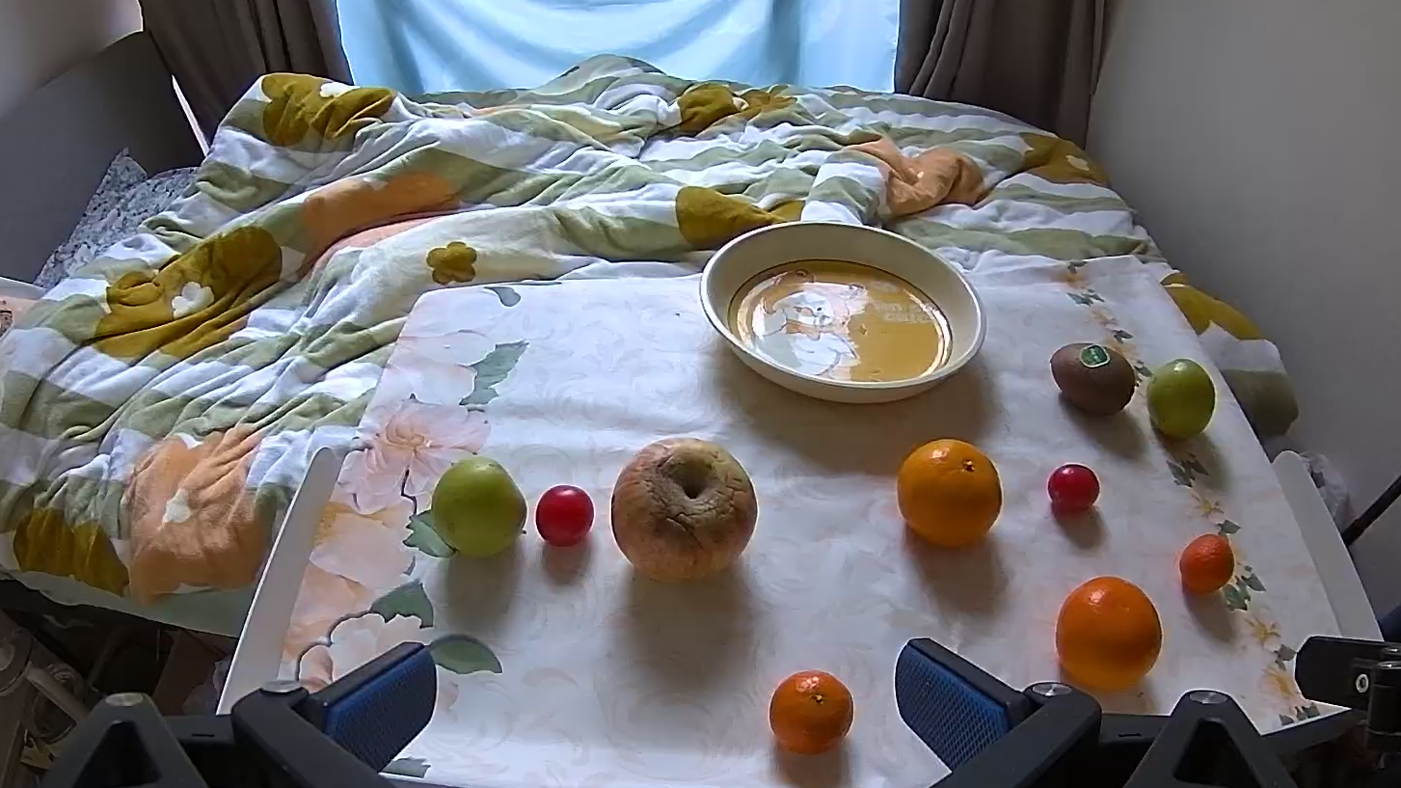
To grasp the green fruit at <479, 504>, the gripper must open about 49 millimeters.
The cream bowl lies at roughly 513 millimeters from the camera.
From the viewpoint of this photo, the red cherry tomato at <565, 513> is 367 millimeters away.
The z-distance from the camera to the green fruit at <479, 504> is 349 millimeters.
